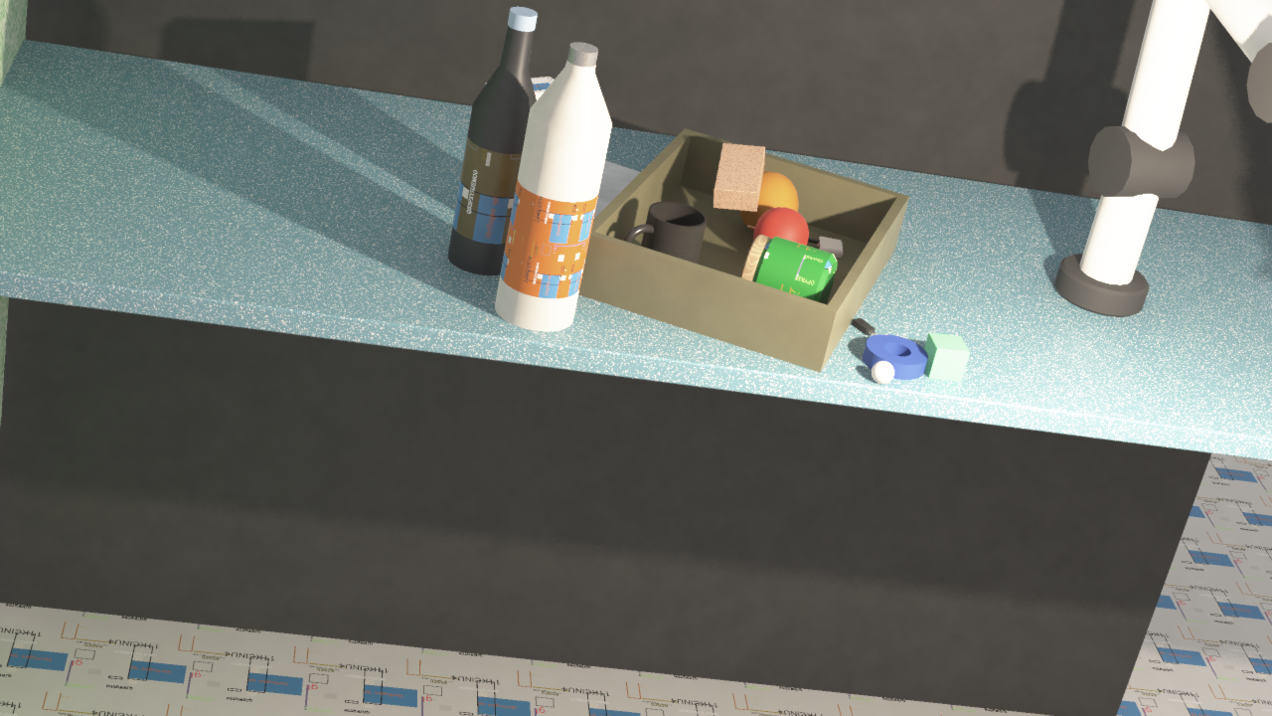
What's the 3D distance the spot at <1132, 38> to the spot at <286, 327>? Roughly is fine.
Answer: Approximately 4 ft.
I want to know how far the spot at <873, 221> is from the camera. Roughly is fine.
Answer: It's 9 ft away.
Depth of the jar at <791, 268> from the viewer? Roughly is fine.
Answer: 8 ft from the camera.
How far from the camera would you say the plug at <828, 246> is? Roughly is fine.
Answer: Depth: 9 ft.
Tell me how far into the scene the spot at <1132, 38> sits, measured from the camera. Roughly is fine.
Answer: Roughly 10 ft from the viewpoint.
How far from the camera would you say the bottle at <494, 154> is? Roughly is fine.
Answer: That's 8 ft.
Could you estimate how far the spot at <1115, 237> is from the camera? Roughly is fine.
Answer: I'd estimate 9 ft.
